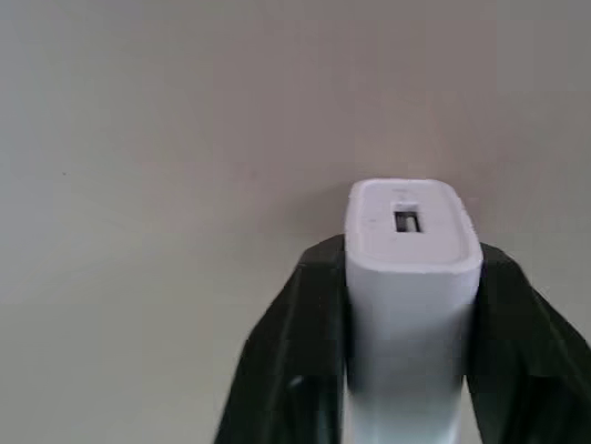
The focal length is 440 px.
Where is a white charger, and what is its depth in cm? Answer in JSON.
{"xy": [407, 281], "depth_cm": 7.2}
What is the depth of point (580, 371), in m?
0.066
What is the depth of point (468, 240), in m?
0.080
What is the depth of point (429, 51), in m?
0.092
